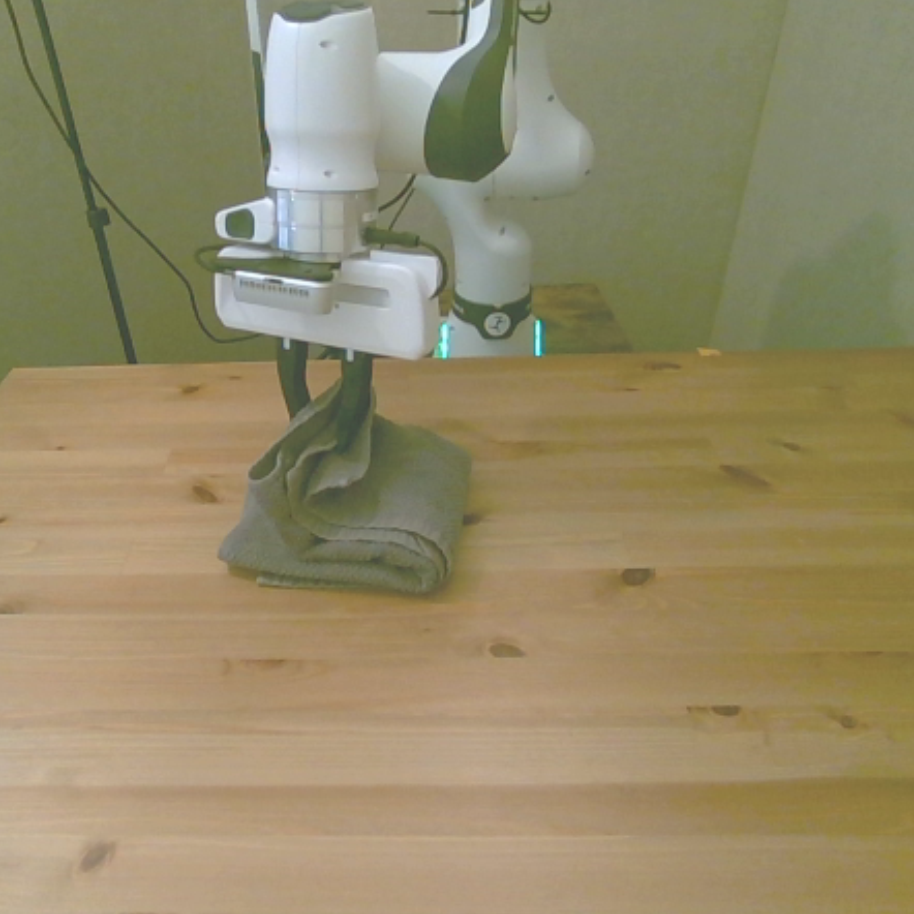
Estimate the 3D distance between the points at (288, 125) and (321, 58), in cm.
5.0
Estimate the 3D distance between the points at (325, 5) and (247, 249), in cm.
18.9
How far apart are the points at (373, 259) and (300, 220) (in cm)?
6.2
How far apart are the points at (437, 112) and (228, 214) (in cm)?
18.1
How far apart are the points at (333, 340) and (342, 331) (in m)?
0.012
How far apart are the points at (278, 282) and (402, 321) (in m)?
0.116
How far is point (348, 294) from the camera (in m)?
0.643
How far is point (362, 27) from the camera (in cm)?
57.2
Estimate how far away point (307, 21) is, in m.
0.561
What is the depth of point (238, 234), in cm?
65.0
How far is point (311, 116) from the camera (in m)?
0.577
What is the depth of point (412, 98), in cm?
62.8
